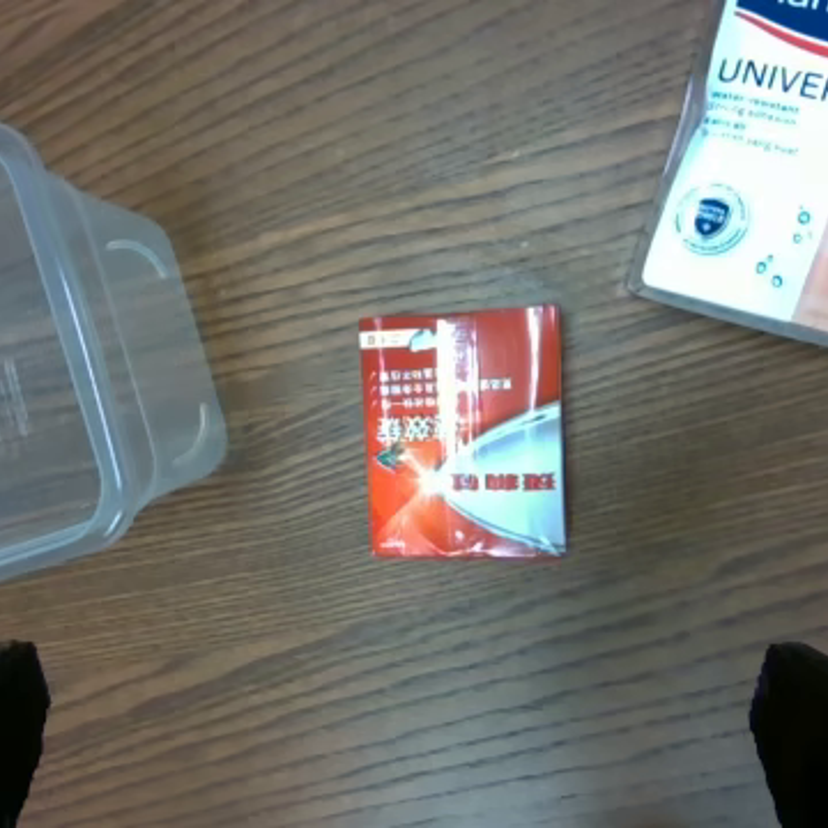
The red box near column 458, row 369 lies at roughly 25.9 centimeters from the camera.
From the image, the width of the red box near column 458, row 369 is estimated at 6.7 centimeters.
